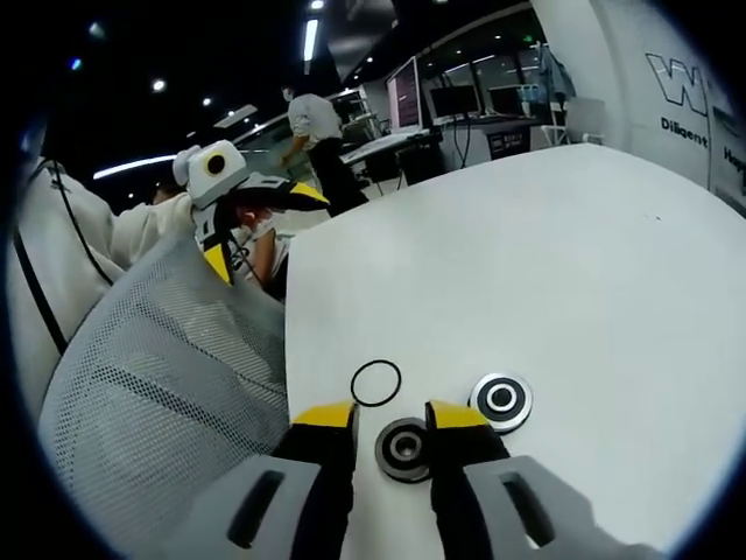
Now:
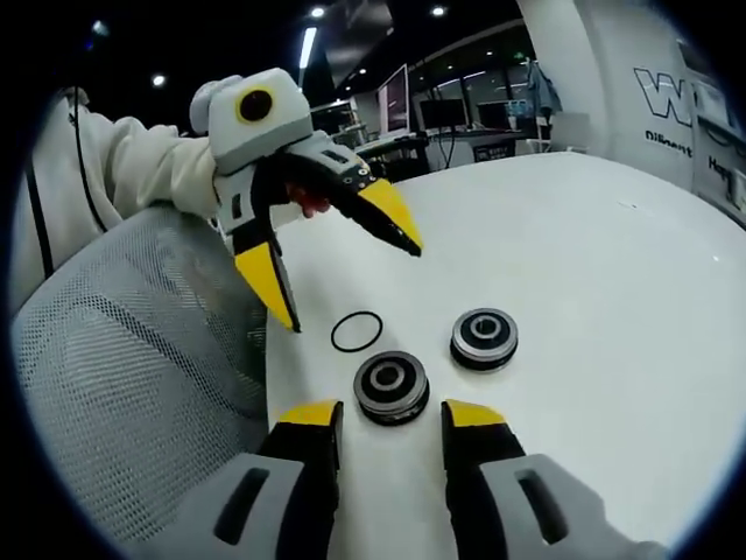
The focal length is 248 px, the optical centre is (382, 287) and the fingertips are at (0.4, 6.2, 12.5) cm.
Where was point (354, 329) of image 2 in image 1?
[374, 381]
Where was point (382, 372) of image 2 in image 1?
[402, 442]
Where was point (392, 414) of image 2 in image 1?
[410, 477]
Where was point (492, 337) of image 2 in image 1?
[508, 410]
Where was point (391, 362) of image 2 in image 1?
[409, 431]
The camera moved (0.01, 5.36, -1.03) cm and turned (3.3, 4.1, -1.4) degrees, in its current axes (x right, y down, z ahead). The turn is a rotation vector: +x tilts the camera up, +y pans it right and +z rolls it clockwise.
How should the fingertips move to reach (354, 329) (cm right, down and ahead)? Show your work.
In image 1: (374, 381)
Lens distortion: small
With the camera's turn undone = (374, 381) rotated by (-3.3, -4.1, 1.4) degrees = (353, 398)
Disparity in y = 398 - 329 = 69 px
Pixels from centre = 398 - 287 = 111 px
Depth = (focal length * move down - pixels from centre * move ahead) / disparity = (248 * 5.36 - 111 * (-1.03)) / 69 = (1329.28 - (-114.33)) / 69 = 1443.61 / 69 = 20.9 cm
Right of the camera = (x - centre x) * depth / focal length = (354 - 382) * 20.9 / 248 = -2.4 cm
Down from the camera = (y - centre y) * depth / focal length = (329 - 287) * 20.9 / 248 = 3.5 cm
From the fingertips = (right, down, depth) - fingertips = (-2.4, 3.5, 20.9) - (0.4, 6.2, 12.5) = (-2.8, -2.7, 8.4) cm
If I closed now, would that point be between the fingertips? no
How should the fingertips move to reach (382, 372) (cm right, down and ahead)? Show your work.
In image 1: (402, 442)
Lens distortion: too large to triangulate
Depth by eye ~ 13.6 cm
Right of the camera ~ 0.0 cm
Down from the camera ~ 4.9 cm
From the fingertips = (right, down, depth) - fingertips = (0.0, 4.9, 13.6) - (0.4, 6.2, 12.5) = (-0.4, -1.3, 1.1) cm
If I closed now, would that point be between the fingertips? maybe
